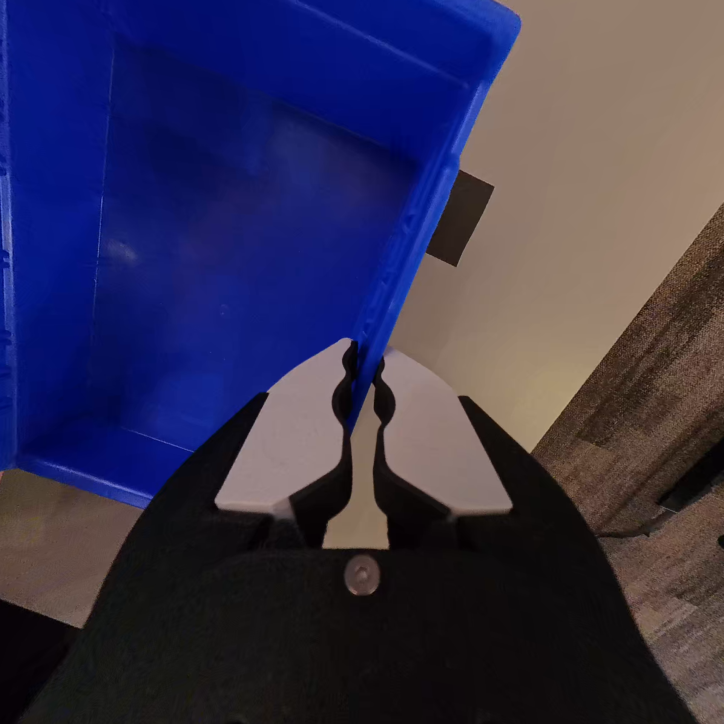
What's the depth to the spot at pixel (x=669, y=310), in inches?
36.7
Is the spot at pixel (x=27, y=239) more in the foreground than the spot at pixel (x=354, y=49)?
no
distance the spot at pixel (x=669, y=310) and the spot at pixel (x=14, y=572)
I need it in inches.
60.0
